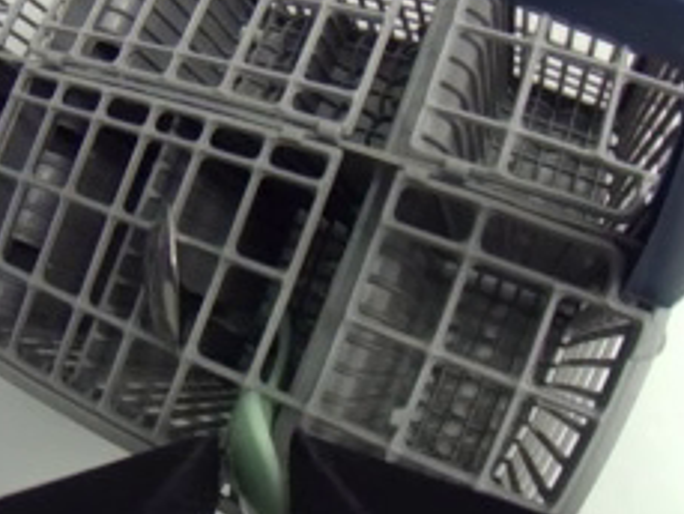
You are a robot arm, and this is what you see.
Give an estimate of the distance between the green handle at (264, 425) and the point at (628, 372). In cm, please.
6

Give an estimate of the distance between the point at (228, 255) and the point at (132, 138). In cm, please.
4

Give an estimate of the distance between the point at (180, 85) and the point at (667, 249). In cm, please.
10

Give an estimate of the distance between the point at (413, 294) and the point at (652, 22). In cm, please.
10

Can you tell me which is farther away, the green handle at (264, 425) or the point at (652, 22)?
green handle at (264, 425)

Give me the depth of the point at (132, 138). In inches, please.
6

